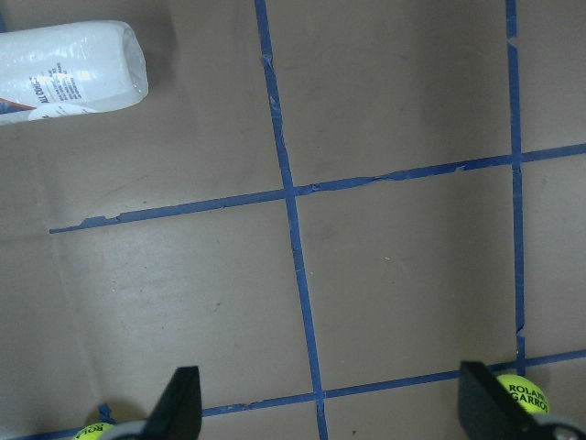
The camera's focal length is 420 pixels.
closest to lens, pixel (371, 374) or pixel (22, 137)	pixel (22, 137)
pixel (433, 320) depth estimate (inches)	19
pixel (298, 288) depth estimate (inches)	18
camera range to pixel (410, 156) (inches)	17
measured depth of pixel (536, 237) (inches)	18
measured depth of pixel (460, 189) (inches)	17
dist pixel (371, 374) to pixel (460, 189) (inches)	9
